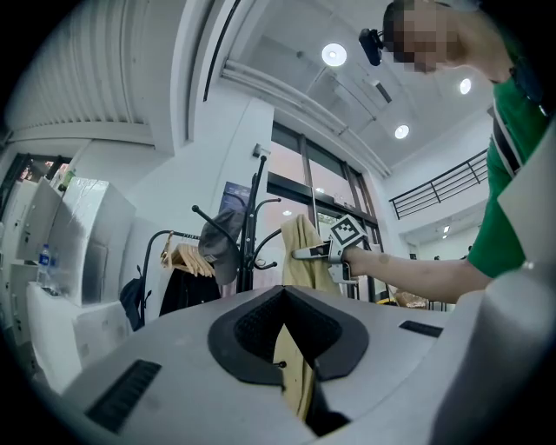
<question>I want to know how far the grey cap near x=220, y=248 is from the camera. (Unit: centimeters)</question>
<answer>The depth is 41 centimeters.</answer>
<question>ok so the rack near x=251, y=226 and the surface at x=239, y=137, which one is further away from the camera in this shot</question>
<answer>The more distant is the surface at x=239, y=137.</answer>
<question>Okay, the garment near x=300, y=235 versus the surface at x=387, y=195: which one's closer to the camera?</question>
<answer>That's the garment near x=300, y=235.</answer>
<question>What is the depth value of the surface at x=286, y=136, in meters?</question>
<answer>Close to 2.62 meters.</answer>
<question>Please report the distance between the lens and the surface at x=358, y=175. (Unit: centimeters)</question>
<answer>Looks like 382 centimeters.</answer>
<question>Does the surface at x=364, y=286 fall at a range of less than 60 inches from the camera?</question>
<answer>no</answer>
